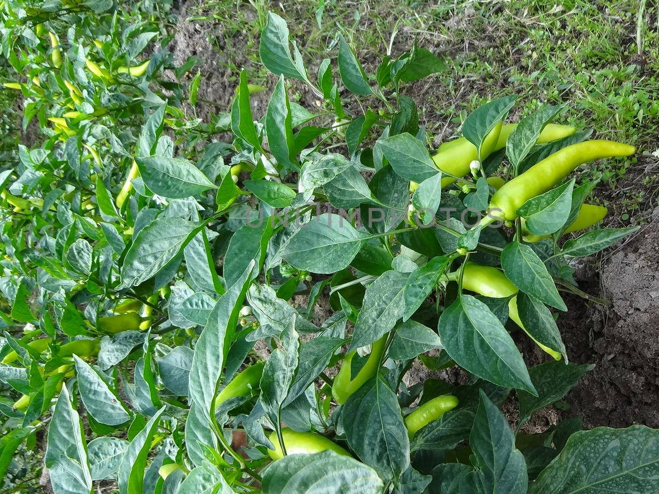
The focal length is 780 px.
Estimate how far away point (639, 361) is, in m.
0.63
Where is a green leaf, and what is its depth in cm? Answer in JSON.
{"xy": [609, 476], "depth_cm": 46.2}
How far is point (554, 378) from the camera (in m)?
0.54
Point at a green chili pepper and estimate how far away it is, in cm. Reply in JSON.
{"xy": [491, 143], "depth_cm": 54.8}
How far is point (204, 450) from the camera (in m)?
0.43
